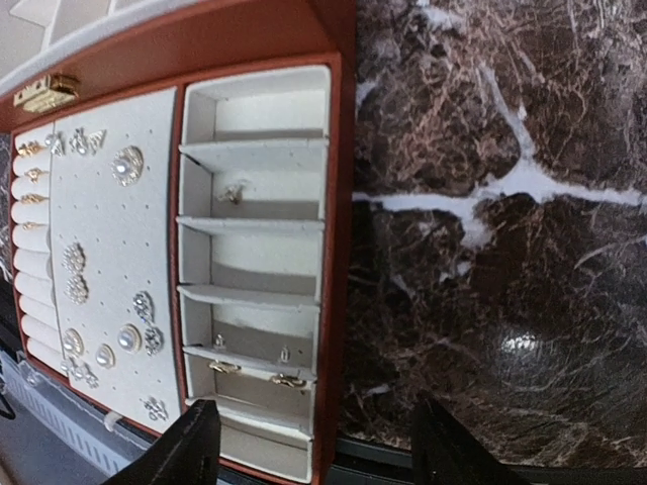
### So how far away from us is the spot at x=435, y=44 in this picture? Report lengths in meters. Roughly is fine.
0.10

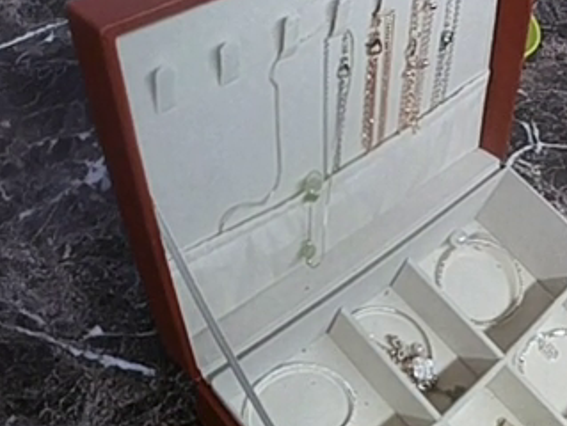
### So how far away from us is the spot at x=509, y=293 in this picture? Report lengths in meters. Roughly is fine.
0.37

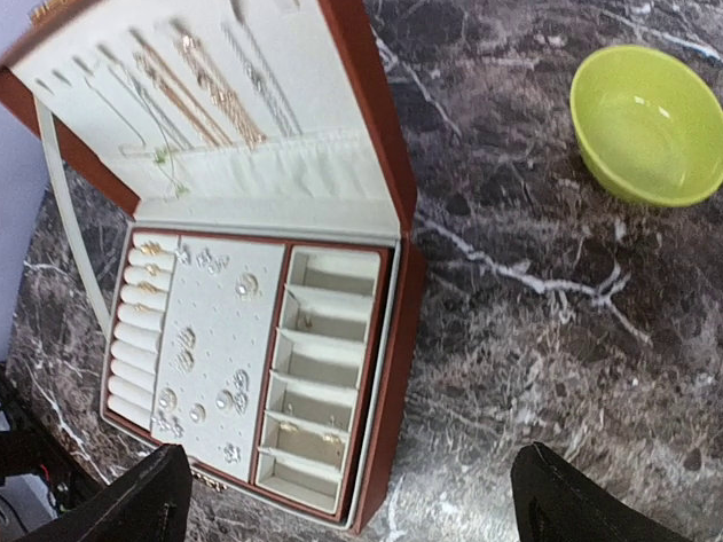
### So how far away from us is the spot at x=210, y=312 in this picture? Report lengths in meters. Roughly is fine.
0.24

